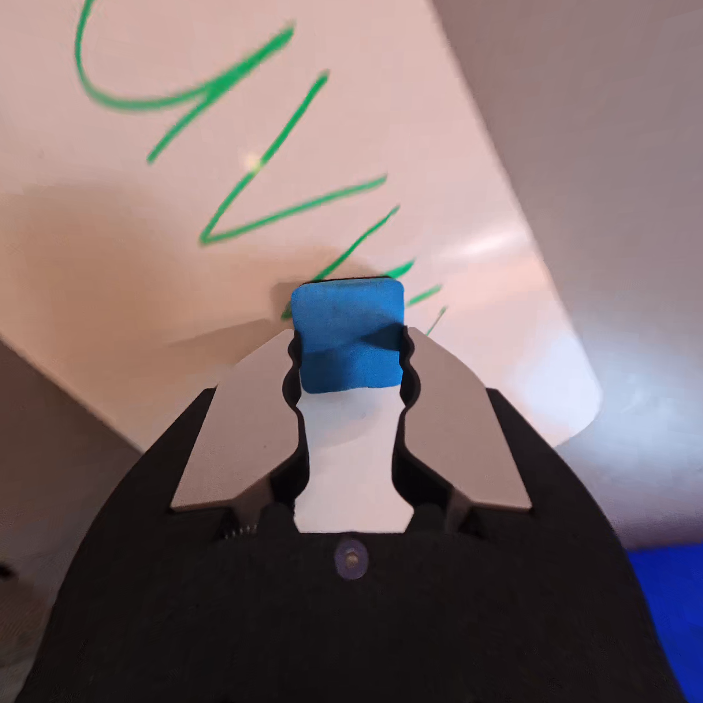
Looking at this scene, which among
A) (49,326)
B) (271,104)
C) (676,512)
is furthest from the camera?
(676,512)

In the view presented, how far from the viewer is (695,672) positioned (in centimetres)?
15.9

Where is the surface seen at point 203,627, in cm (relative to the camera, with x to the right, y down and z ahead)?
(-2.1, 3.9, 4.2)

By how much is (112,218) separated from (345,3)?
127 millimetres

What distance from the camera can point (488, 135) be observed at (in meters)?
0.131

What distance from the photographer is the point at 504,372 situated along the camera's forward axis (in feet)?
0.560

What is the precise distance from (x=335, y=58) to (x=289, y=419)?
140mm

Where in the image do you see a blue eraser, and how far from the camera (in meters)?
[348,334], 0.132 meters

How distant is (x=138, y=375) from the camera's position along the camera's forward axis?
0.152 meters

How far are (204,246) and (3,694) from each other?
2258 mm

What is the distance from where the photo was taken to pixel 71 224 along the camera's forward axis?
0.417 feet

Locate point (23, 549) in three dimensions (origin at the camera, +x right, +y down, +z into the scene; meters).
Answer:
(-0.200, 0.121, 0.180)

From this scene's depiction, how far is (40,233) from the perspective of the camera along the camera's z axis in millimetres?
127

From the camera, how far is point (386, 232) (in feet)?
0.460

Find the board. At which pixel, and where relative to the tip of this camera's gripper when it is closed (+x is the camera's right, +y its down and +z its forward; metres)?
(114, 228), offset (-0.104, -0.046, -0.015)

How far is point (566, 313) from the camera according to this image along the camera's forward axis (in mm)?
163

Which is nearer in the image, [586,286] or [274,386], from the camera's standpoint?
[274,386]

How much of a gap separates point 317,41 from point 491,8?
2.77 inches

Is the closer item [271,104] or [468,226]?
[271,104]
